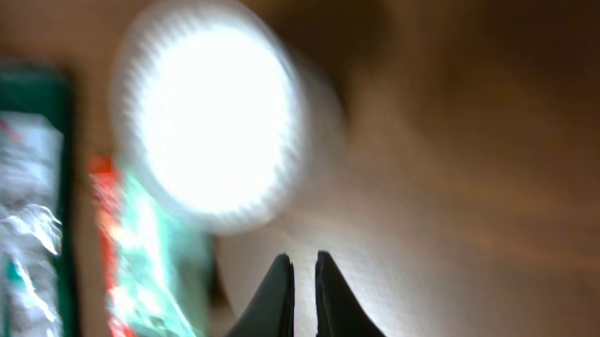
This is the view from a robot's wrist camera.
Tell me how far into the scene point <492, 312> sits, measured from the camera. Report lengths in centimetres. I'd estimate 16.6 cm.
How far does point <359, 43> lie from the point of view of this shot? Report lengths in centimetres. About 17.8 cm from the camera.
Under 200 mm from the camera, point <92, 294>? no
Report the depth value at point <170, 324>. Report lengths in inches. Somewhere near 8.5 in.
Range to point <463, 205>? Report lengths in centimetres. That's 16.7 cm.
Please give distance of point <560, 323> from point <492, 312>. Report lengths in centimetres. Estimated: 2.9 cm.
